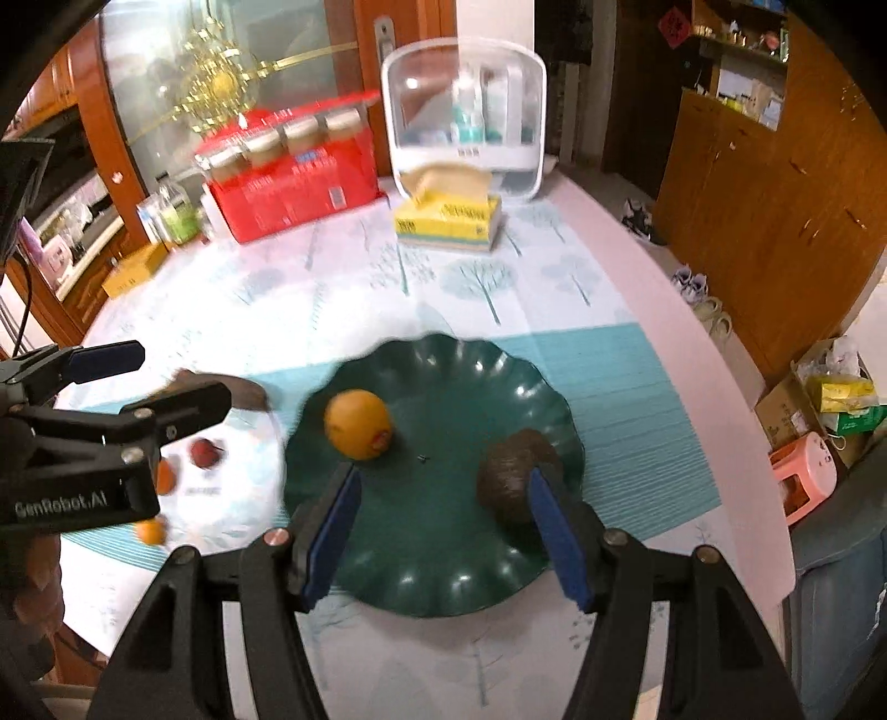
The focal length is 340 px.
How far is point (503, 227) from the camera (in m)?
0.476
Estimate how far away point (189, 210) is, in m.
0.515
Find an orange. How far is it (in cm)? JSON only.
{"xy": [355, 418], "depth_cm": 24.4}
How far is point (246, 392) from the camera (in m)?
0.290
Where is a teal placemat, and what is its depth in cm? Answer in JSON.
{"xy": [648, 476], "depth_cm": 25.1}
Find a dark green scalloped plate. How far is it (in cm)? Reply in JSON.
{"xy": [423, 553], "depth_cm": 22.6}
